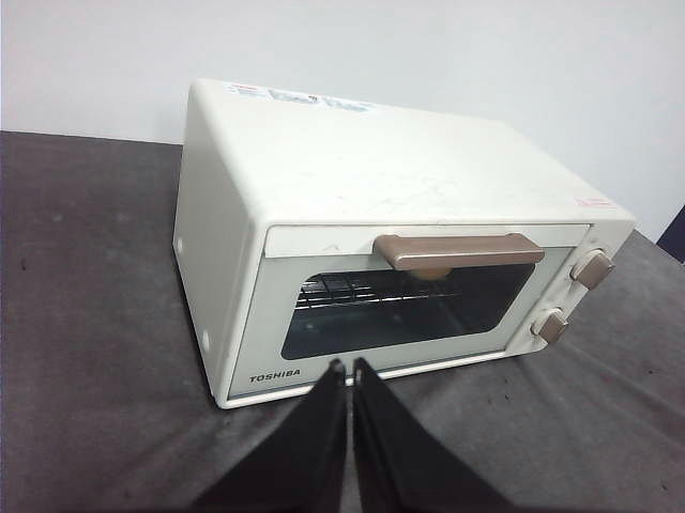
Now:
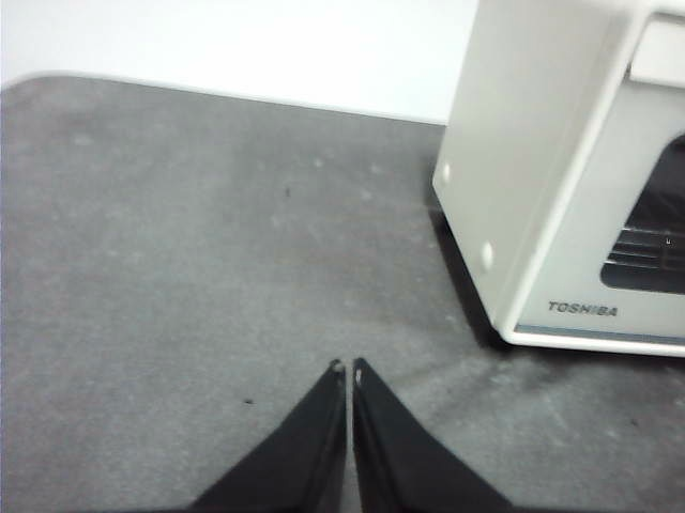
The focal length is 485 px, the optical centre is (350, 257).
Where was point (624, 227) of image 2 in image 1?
[289, 327]
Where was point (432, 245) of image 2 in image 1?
[176, 304]
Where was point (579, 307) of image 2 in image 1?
[272, 375]
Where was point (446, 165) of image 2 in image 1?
[180, 240]
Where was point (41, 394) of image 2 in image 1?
out of view
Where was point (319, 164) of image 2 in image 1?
[58, 218]
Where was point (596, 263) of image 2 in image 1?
[276, 350]
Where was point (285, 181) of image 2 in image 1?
[19, 248]
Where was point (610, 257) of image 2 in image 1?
[284, 346]
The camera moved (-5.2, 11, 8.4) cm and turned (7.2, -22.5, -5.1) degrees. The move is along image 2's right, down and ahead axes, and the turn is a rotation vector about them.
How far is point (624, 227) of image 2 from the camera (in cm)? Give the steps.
Match in image 1: (289, 327)
Lens distortion: small
Corrected for the turn = (289, 327) rotated by (-7.2, 22.5, 5.1) degrees = (475, 397)
Shift in y = 397 − 227 = 170 px
Pixels from centre = 397 − 257 = 140 px
Depth = (focal length × move down − pixels from centre × move ahead) / shift = (485 × 11 − 140 × 8.4) / 170 = (5335 − 1176) / 170 = 4159 / 170 = 24.5 cm
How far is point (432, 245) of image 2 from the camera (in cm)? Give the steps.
Match in image 1: (176, 304)
Lens distortion: small
Corrected for the turn = (176, 304) rotated by (-7.2, 22.5, 5.1) degrees = (366, 356)
Shift in y = 356 − 245 = 111 px
Pixels from centre = 356 − 257 = 99 px
Depth = (focal length × move down − pixels from centre × move ahead) / shift = (485 × 11 − 99 × 8.4) / 111 = (5335 − 831.6) / 111 = 4503.4 / 111 = 40.6 cm
